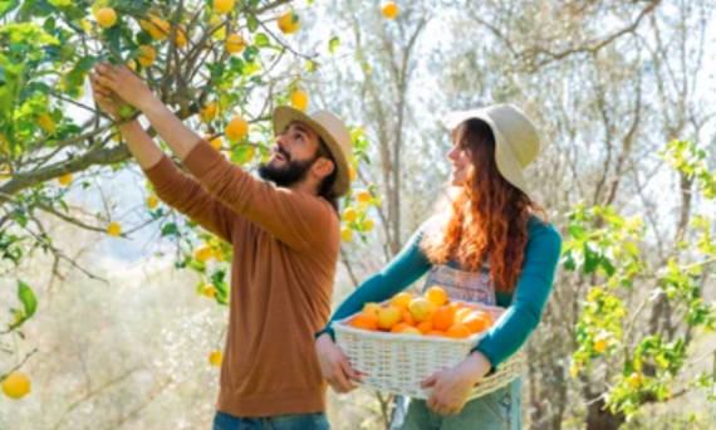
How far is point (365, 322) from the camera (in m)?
4.854
